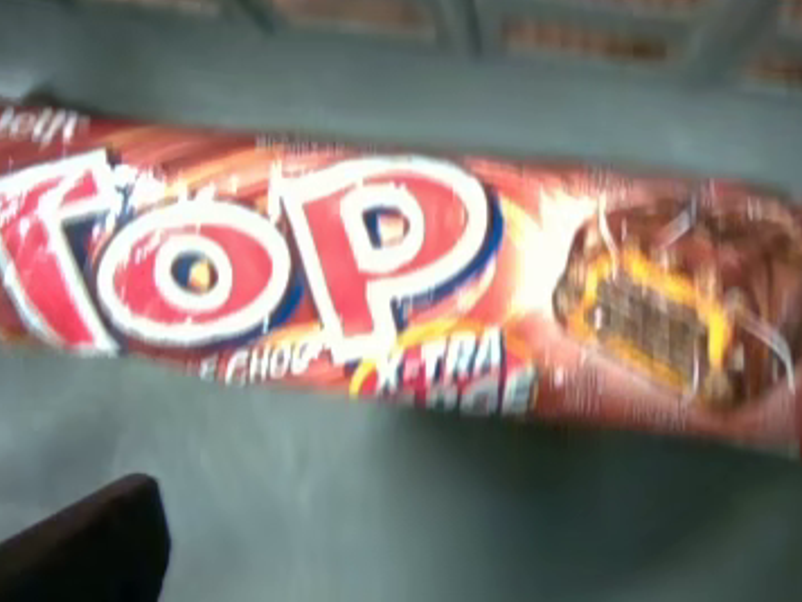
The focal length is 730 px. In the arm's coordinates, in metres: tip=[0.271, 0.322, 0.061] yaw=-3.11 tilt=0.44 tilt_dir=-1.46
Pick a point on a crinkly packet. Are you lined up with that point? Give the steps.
Crinkly packet: pixel (471, 285)
Where the gripper would land: (497, 439)
Gap right in the image ≈ -0.003 m
Gap up in the image ≈ 0.029 m
Image right, in the arm's axes = (cos(yaw), sin(yaw)) = (cos(-3.11), sin(-3.11)) = (-1.000, -0.032)
Image up, in the arm's axes = (-sin(yaw), cos(yaw)) = (0.032, -1.000)
Move = gap right × image right + gap up × image up = -0.003 × (-1.000, -0.032) + 0.029 × (0.032, -1.000) = (0.004, -0.029) m
New position = tip + move = (0.271, 0.322) + (0.004, -0.029) = (0.275, 0.293) m
Length of the move = √(0.004² + (-0.029)²) = 0.029 m
Lined up (within 0.02 m)? 0.029 ≥ 0.02, so no
